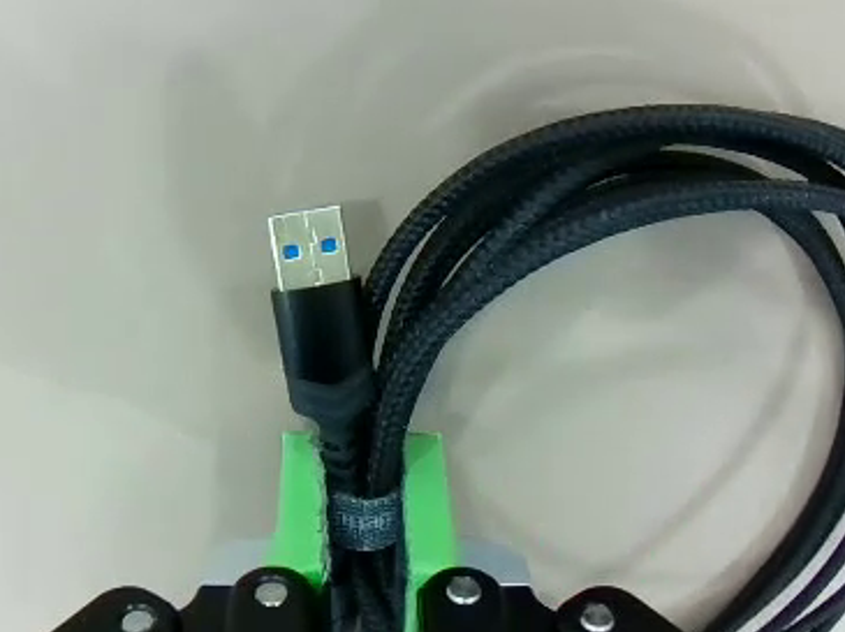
Question: Is the breadth of the silver USB plug at (x=316, y=255) smaller than 2.1 cm? (yes/no)
Answer: yes

